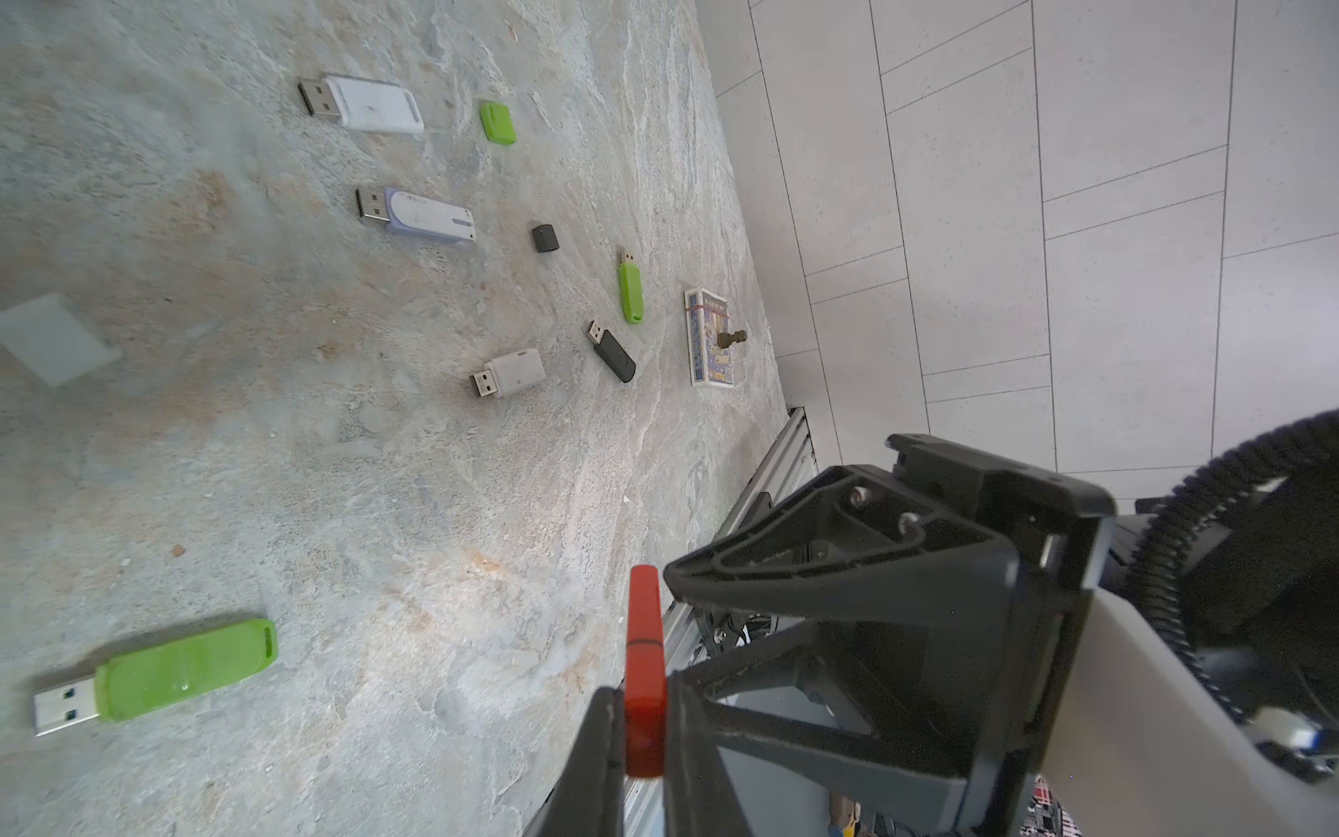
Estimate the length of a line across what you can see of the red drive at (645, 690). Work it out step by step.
True size ≈ 4.4 cm
Endpoints: (645, 565), (645, 778)
Size in the image = 778 - 565 = 213 px
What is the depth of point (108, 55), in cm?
15.1
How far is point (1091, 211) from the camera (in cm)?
48.9
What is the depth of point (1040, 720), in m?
0.123
